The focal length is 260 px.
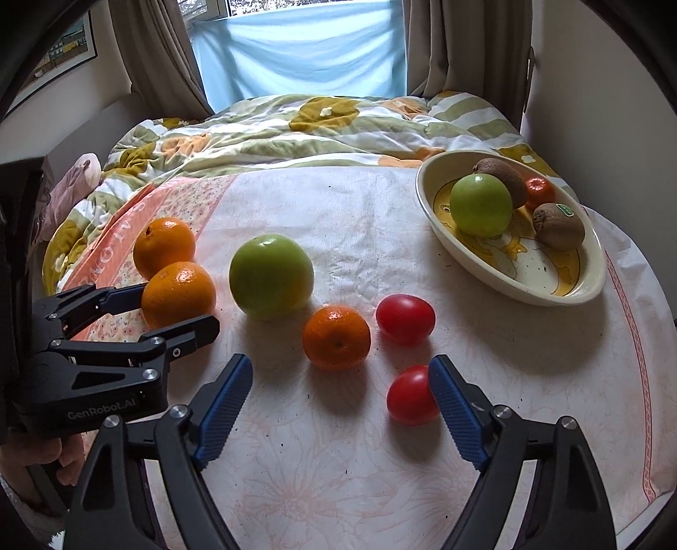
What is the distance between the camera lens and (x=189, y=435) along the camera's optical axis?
6.2 centimetres

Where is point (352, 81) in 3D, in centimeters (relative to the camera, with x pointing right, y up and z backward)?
(7.0, 108.8, -103.8)

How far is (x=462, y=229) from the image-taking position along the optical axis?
0.183m

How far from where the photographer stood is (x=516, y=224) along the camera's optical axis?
200 millimetres

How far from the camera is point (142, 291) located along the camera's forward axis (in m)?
0.157

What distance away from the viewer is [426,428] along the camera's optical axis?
124 mm

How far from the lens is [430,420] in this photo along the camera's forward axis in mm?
115

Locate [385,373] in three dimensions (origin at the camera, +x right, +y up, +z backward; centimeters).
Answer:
(2.7, -4.9, -14.6)

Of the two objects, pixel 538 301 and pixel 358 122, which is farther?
pixel 358 122

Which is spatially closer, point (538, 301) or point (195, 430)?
point (195, 430)

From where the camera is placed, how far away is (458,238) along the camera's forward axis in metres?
0.192

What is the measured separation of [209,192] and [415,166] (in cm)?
49.9

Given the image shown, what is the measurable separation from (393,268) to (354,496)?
15.3 centimetres

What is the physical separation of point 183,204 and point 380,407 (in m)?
0.309

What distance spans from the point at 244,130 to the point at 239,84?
0.673 meters

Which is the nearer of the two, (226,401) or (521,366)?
(226,401)

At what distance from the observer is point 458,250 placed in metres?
0.156
